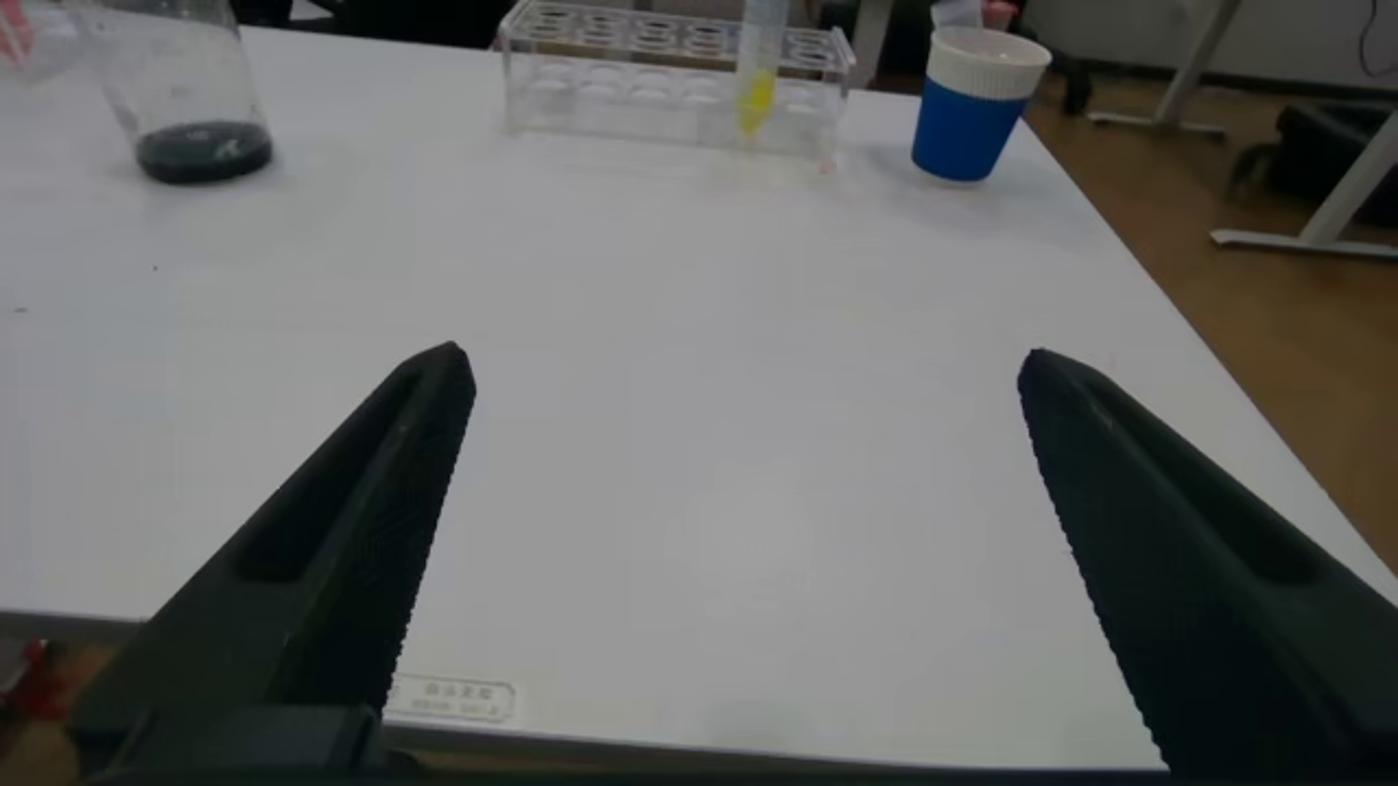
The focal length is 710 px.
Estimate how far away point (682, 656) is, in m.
0.237
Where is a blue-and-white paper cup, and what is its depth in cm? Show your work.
Location: (988, 64)
Opposite edges: (924, 96), (1021, 114)
Span in pixels = sqrt((1021 - 924)^2 + (114 - 96)^2) = 99 px
True span: about 6.4 cm
Depth = focal length * true span / span in pixels = 710 * 6.4 / 99 = 45.9 cm
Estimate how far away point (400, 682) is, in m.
0.221
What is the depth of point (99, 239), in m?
0.374
